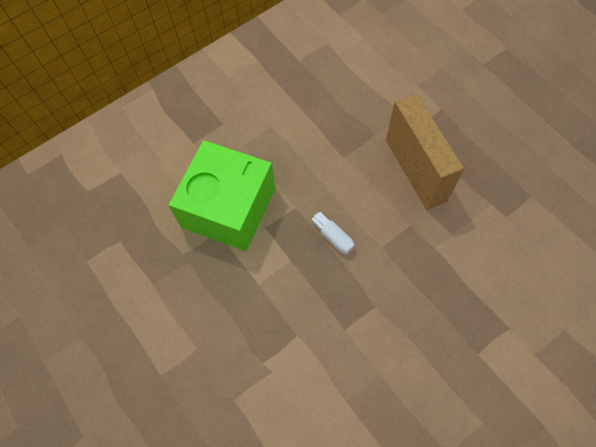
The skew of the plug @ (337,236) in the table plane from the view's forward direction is 39 degrees.
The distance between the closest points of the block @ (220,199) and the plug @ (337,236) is 1.9 in.
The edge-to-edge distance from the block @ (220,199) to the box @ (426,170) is 5.1 in.
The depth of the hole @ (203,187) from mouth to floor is 0.2 in.
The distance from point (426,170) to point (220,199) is 7.5 in.
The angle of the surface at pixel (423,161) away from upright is 0 degrees.
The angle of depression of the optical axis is 66 degrees.
